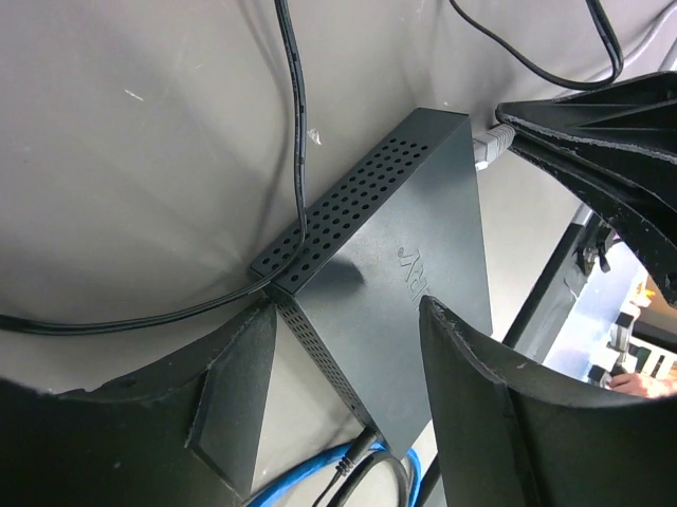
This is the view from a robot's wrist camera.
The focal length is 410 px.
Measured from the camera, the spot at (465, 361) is 88 mm away.
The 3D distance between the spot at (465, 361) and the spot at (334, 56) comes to 102 mm.
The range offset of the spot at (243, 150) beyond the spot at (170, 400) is 59 mm.
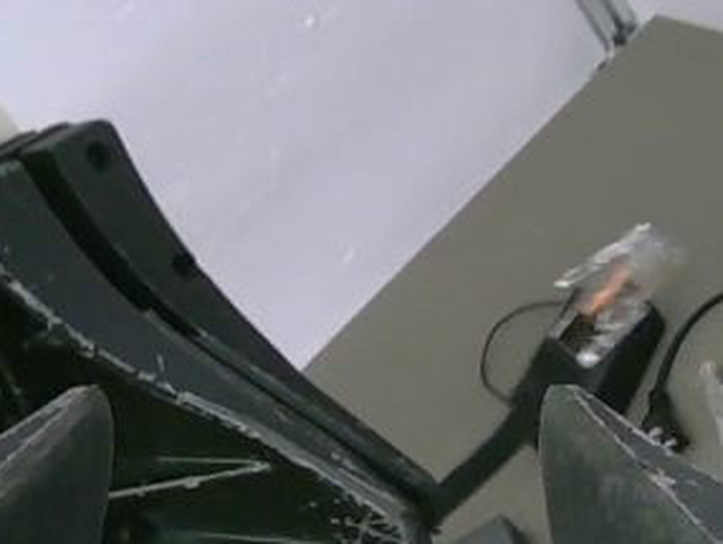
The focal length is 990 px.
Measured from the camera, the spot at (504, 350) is 737 mm away.
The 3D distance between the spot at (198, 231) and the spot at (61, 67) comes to 183 mm.
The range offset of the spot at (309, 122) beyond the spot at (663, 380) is 233 mm.
